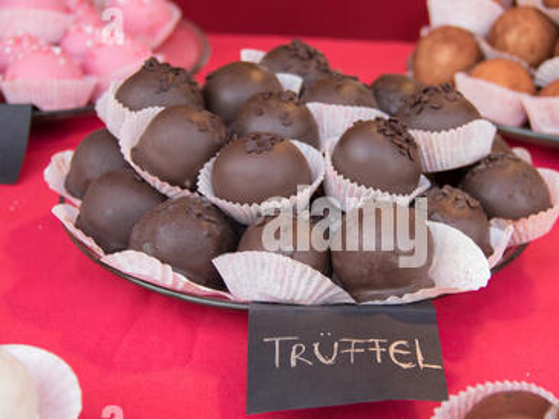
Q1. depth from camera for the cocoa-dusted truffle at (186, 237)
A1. roughly 43.4 cm

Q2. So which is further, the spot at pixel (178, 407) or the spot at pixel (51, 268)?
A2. the spot at pixel (51, 268)

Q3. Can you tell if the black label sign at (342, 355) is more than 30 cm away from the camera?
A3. yep

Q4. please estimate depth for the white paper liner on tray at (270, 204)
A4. roughly 44.6 cm

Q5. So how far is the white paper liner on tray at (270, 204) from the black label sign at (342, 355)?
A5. roughly 7.6 cm

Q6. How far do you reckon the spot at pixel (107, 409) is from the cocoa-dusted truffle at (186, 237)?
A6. roughly 7.6 cm

